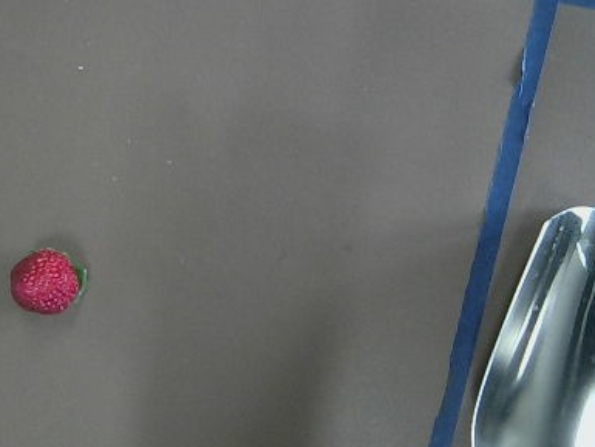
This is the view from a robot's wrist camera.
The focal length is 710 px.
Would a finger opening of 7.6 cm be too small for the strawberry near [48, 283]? No.
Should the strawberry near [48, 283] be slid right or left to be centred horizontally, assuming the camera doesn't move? Right.
